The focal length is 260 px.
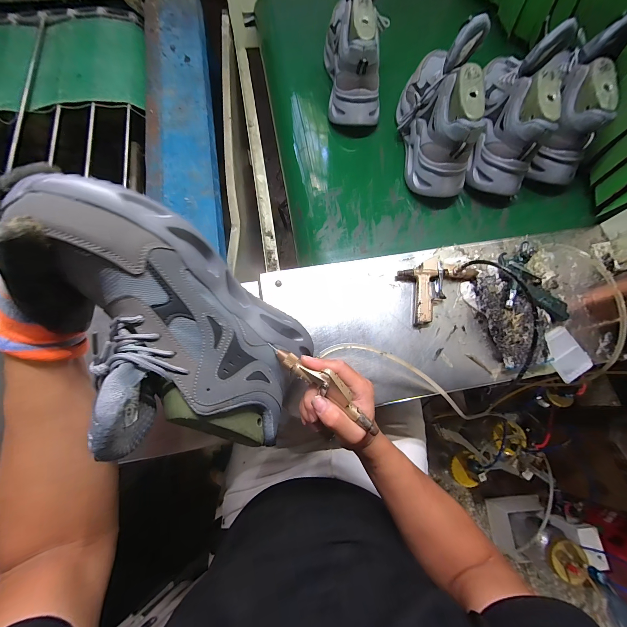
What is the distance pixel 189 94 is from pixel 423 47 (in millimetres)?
569

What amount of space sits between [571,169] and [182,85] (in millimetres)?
807

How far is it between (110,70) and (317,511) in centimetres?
97.3

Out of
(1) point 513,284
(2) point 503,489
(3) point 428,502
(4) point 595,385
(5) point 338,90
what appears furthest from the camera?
(4) point 595,385

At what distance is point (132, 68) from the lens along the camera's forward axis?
62.0 cm

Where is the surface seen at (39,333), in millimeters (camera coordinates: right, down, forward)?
(-225, 17, 217)

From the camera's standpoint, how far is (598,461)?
0.81 m

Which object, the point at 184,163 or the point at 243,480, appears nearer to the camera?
the point at 243,480

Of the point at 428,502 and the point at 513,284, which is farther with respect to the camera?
the point at 513,284

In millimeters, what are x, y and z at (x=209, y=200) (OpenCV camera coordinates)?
(-194, -210, 493)

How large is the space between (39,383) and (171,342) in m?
0.12

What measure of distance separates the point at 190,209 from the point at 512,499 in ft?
4.65

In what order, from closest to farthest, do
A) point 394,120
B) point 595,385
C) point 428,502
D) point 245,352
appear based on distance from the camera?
1. point 245,352
2. point 428,502
3. point 394,120
4. point 595,385

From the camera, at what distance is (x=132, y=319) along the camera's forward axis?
0.679 feet

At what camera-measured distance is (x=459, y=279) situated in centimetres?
44.6

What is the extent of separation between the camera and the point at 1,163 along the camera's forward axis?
545 millimetres

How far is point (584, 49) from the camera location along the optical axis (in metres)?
0.46

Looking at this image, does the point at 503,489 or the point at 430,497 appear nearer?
the point at 430,497

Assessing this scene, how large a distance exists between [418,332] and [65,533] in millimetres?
458

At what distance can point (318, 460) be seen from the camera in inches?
17.28

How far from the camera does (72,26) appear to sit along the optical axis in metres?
0.65

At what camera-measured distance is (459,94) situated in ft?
1.34

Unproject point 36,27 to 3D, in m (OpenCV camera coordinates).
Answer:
(-0.674, -0.694, 0.641)
